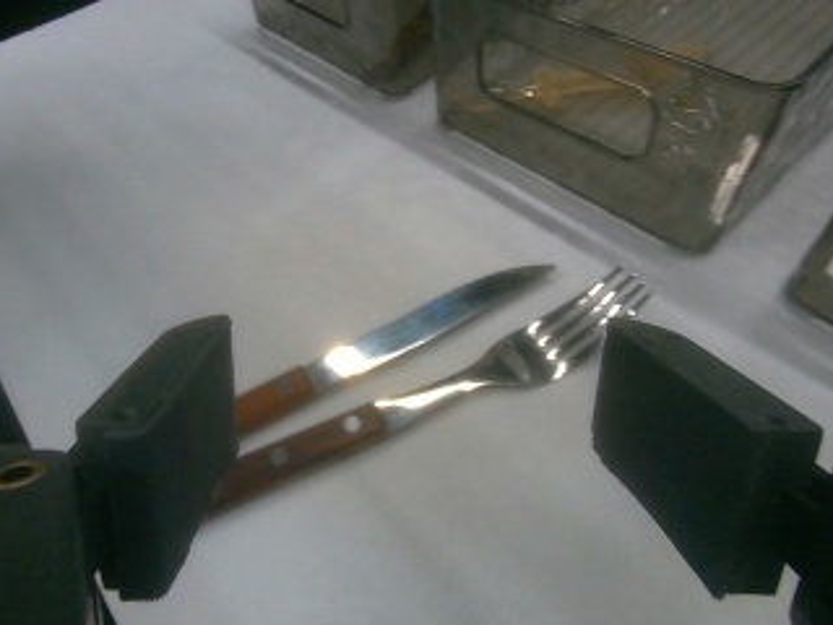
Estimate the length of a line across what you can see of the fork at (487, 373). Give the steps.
Real size ≈ 18.0 cm
Edge pixels: (214, 511), (647, 293)
Apparent size = √((647 − 214)² + (511 − 293)²) = 485 px
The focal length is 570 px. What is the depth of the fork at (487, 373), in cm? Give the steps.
Depth = focal length × real size ÷ apparent size = 570 × 18.0 ÷ 485 = 21.2 cm
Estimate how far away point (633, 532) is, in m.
0.171
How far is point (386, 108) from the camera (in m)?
0.318
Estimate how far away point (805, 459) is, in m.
0.067
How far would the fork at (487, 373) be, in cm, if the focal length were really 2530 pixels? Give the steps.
Depth = focal length × real size ÷ apparent size = 2530 × 18.0 ÷ 485 = 93.9 cm
